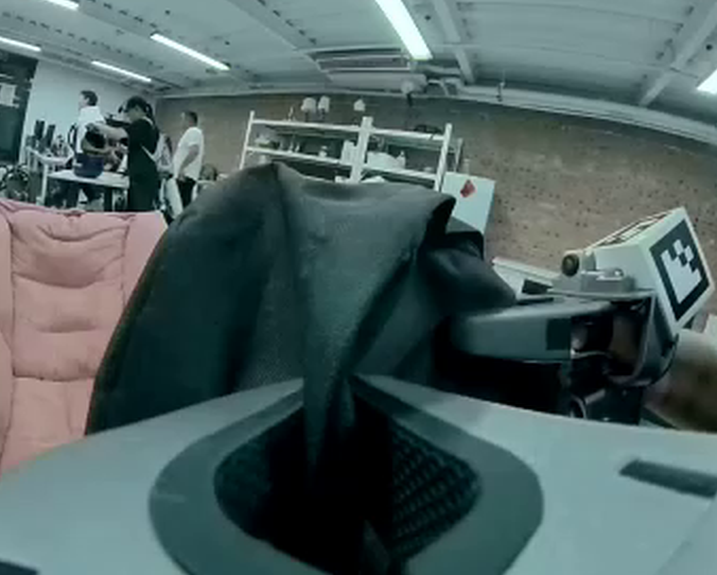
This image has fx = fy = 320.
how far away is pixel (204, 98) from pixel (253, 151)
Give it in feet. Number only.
6.2
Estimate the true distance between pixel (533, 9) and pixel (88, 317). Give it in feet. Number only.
11.7
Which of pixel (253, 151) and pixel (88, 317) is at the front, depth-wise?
pixel (88, 317)
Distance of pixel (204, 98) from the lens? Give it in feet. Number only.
15.7
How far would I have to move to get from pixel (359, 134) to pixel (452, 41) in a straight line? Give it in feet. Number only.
5.0
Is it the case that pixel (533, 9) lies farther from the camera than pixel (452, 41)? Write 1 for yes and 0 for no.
0
